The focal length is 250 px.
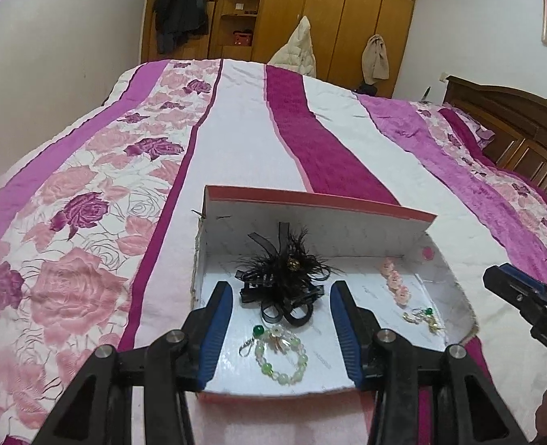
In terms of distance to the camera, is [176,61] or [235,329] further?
[176,61]

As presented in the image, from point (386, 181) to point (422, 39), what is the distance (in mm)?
2478

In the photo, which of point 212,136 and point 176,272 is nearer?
point 176,272

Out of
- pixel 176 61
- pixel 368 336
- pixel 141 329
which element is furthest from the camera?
pixel 176 61

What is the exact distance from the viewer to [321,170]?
0.473 m

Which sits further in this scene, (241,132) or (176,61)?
(176,61)

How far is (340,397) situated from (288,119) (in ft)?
2.475

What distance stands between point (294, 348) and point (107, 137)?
573mm

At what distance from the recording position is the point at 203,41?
7.290 ft

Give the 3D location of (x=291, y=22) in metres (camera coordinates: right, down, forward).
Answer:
(0.157, -1.920, 1.817)

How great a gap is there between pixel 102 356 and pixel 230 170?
1.234 feet

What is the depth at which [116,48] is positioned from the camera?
1666 mm

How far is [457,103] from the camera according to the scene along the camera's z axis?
133.7 centimetres

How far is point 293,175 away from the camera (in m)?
0.436

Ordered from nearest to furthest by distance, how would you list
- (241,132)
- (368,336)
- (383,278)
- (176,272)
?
(368,336), (176,272), (383,278), (241,132)

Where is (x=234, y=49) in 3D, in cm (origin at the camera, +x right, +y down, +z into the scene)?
(-41.0, -179.9, 211.2)

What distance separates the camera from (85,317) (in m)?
0.172

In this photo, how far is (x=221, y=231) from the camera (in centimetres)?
24.6

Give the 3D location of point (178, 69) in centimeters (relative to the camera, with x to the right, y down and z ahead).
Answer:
(-41.8, -67.1, 88.9)

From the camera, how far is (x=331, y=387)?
17.1 centimetres

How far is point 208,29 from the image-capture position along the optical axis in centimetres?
213.1

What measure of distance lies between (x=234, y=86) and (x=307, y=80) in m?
0.367

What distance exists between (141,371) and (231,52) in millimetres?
2794
